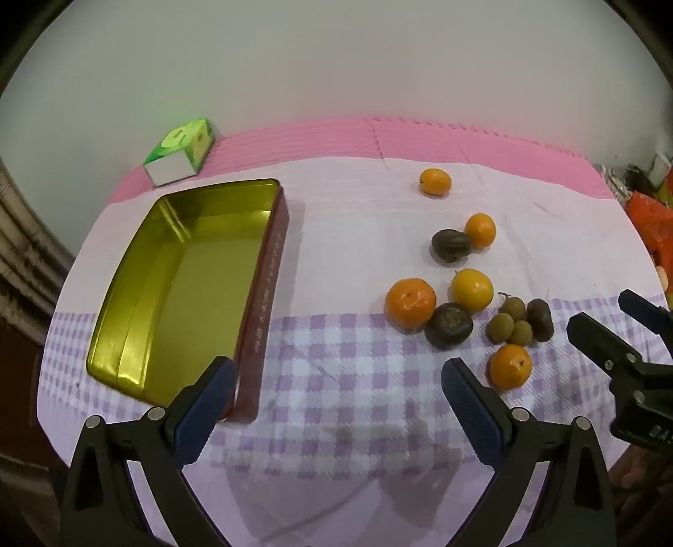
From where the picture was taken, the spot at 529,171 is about 34.6 cm away.
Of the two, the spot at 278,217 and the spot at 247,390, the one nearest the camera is the spot at 247,390.
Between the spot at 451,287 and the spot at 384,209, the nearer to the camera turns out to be the spot at 451,287.
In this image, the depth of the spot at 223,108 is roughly 37.6 cm.
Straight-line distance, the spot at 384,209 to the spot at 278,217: 12.5 cm.
